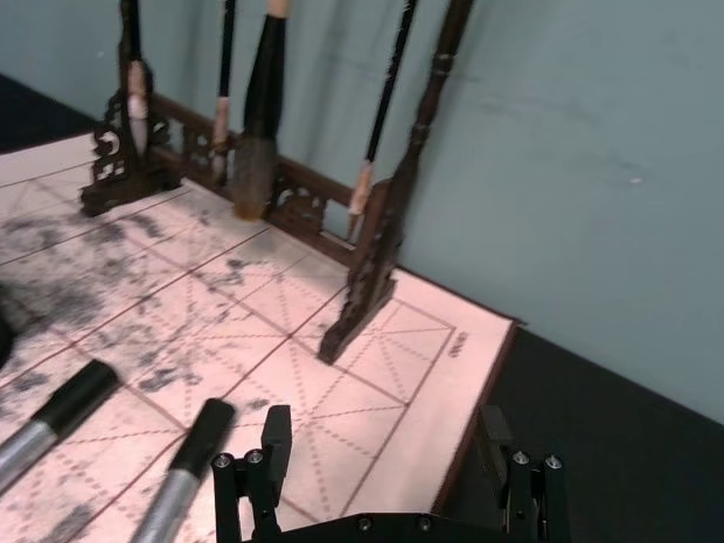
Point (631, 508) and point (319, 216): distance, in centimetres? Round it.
approximately 28 centimetres
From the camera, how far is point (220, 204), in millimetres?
approximately 456 millimetres
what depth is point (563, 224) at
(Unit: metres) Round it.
approximately 0.37 metres
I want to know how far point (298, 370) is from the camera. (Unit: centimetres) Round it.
approximately 31 centimetres
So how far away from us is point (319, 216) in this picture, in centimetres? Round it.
approximately 34 centimetres
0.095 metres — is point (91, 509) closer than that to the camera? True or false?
false
